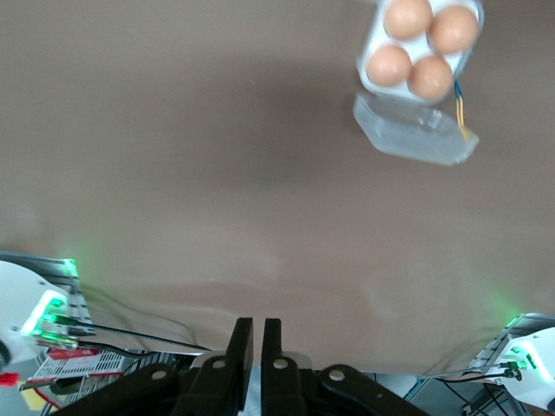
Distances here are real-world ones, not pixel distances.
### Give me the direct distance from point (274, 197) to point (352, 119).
About 6.0 inches.

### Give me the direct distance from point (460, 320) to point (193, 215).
About 22.5 inches.

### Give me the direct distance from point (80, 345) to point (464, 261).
About 30.0 inches.

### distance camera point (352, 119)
About 16.4 inches.

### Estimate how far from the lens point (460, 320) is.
About 26.9 inches.

